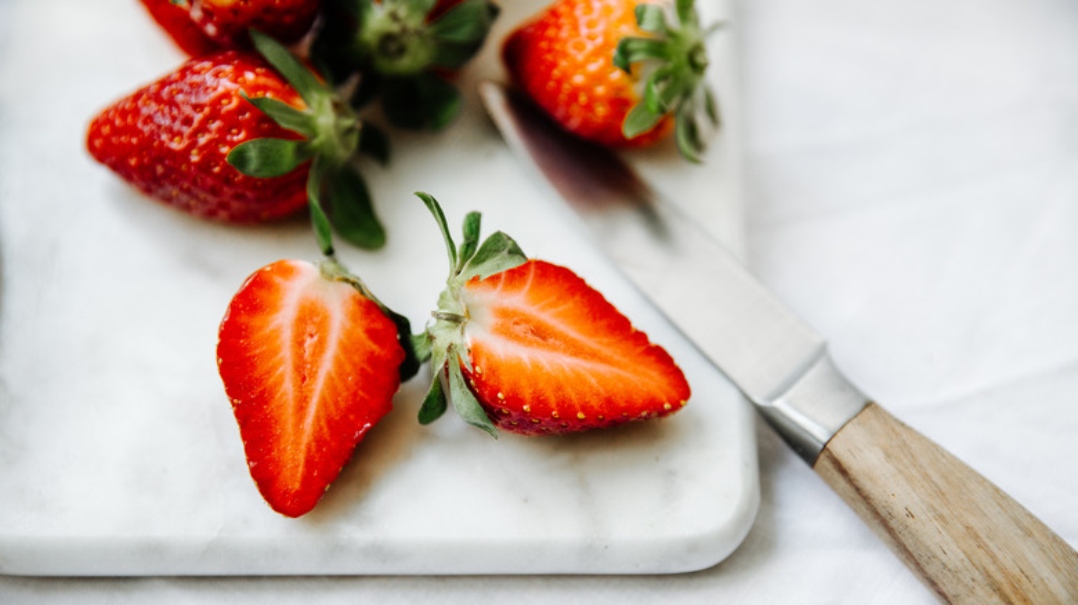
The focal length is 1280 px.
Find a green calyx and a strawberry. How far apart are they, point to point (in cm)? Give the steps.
Green calyx: at (458, 317), depth ~ 21.3 cm
Strawberry: at (239, 142), depth ~ 23.1 cm
Offset in the image plane ~ 5.1 cm
Depth offset = 23.1 - 21.3 = 1.8 cm
Total distance = sqrt(offset in the image plane**2 + depth offset**2) = sqrt(5.1**2 + 1.8**2) = 5.4 cm
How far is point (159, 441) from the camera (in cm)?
23.0
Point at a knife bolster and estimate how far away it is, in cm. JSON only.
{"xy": [814, 408], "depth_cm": 22.4}
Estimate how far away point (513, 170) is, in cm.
25.9
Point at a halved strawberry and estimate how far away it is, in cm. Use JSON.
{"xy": [539, 346], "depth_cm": 21.3}
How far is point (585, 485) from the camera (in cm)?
22.5
